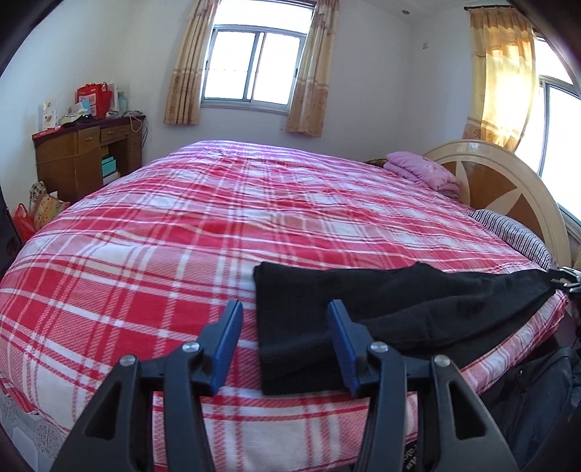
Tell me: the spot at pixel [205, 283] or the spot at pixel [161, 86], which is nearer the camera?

The spot at pixel [205, 283].

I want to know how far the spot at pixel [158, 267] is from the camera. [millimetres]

179 mm.

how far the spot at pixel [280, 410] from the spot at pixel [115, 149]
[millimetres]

2241 mm.

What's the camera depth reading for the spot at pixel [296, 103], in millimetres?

1772 mm.

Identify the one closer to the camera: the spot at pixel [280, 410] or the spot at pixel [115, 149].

The spot at pixel [280, 410].

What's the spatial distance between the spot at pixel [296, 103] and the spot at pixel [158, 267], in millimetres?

2114 mm.

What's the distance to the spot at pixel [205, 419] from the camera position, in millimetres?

95 mm.

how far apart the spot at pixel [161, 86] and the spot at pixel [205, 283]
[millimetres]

2354 mm.

